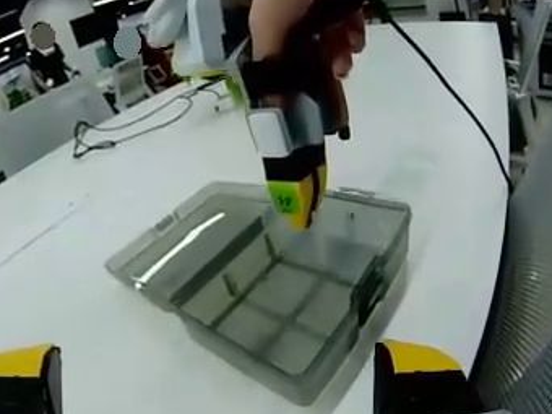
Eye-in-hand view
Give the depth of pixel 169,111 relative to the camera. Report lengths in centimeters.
91.0 centimeters
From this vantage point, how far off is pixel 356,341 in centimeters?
21.6 centimeters
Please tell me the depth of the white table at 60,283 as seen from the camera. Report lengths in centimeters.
33.9 centimeters
